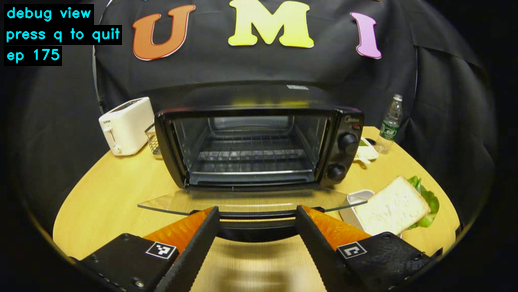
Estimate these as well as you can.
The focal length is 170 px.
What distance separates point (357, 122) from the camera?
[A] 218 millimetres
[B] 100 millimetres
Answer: A
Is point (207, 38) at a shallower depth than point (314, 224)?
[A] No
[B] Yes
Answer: A
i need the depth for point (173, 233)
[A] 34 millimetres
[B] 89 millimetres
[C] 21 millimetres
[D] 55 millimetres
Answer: B
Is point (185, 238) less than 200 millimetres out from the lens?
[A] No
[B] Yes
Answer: B
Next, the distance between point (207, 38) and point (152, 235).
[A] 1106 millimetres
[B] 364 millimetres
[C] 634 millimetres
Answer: C
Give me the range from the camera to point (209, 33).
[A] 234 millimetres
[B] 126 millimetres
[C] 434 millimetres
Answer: C
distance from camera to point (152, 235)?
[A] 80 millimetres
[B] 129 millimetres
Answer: A
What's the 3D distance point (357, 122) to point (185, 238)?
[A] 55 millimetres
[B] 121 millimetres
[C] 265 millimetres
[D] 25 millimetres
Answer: C
